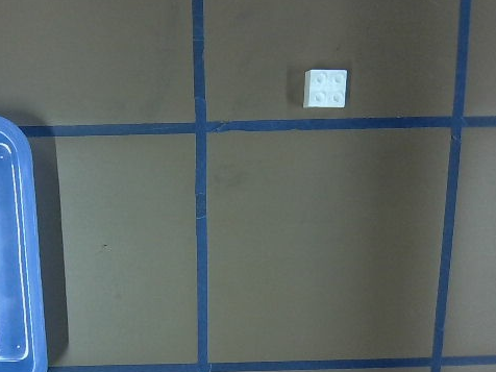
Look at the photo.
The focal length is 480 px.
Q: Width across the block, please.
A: 35 millimetres
